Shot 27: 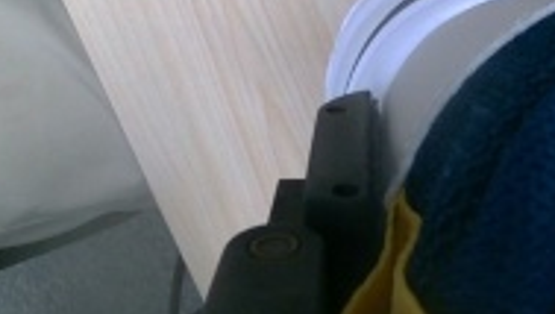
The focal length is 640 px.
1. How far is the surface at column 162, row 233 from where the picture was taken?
about 106.1cm
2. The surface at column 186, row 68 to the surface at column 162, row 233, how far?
about 78.6cm
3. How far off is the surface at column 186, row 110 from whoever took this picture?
about 30.9cm
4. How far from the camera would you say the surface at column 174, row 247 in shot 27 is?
about 106.6cm
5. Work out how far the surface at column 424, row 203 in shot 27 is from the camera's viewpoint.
about 8.0cm
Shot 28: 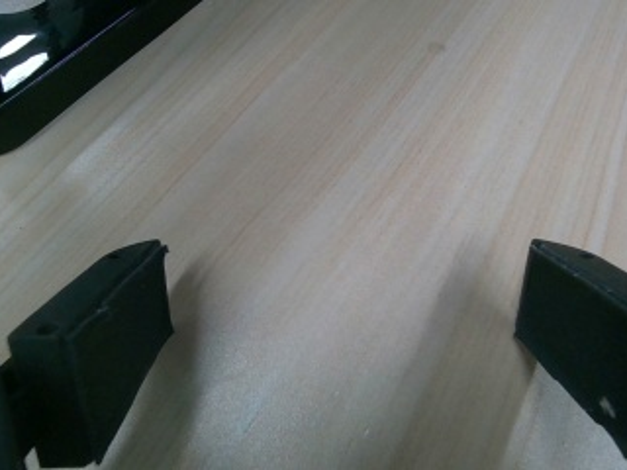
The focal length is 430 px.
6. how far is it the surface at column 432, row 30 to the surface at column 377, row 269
about 9.8cm
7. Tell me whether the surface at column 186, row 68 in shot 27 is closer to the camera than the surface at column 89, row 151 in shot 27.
yes
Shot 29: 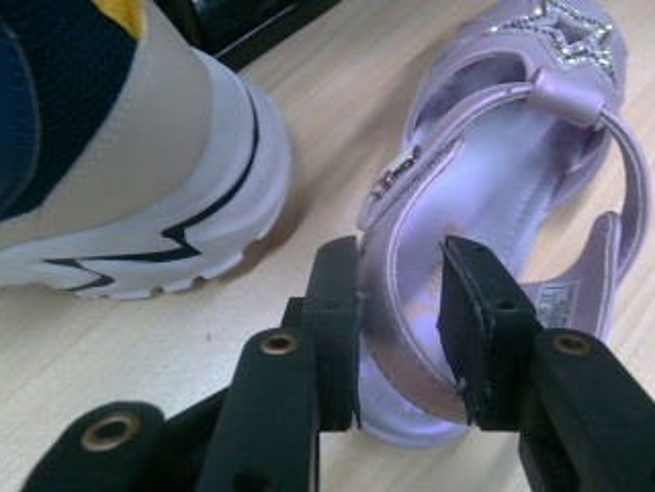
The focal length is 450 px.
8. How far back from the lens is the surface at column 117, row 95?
about 9.7cm
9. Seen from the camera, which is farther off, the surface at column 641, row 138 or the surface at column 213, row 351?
the surface at column 641, row 138
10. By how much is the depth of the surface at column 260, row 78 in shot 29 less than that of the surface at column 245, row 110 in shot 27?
11.6cm
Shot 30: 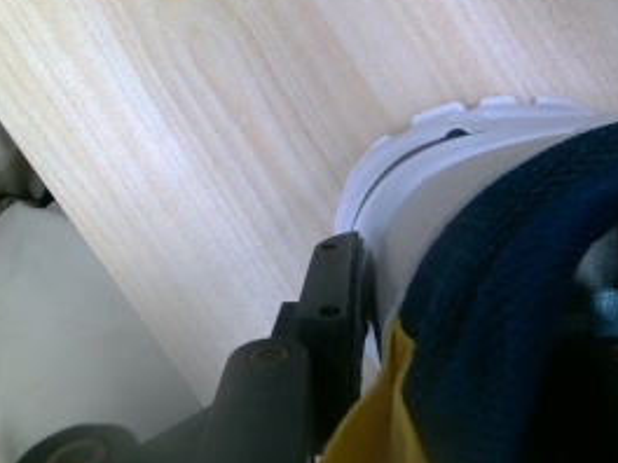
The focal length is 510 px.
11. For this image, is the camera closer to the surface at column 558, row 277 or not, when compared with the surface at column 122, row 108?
yes
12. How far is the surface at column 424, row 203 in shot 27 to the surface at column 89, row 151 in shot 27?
about 35.8cm
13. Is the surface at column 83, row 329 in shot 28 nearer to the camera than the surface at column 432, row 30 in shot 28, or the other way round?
the surface at column 83, row 329 in shot 28
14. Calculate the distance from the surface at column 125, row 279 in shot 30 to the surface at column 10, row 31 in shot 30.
about 8.6cm
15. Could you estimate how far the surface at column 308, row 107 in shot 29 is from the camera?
about 18.5cm
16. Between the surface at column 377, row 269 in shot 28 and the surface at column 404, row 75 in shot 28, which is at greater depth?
the surface at column 404, row 75 in shot 28
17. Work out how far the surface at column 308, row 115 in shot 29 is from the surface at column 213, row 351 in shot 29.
about 9.9cm
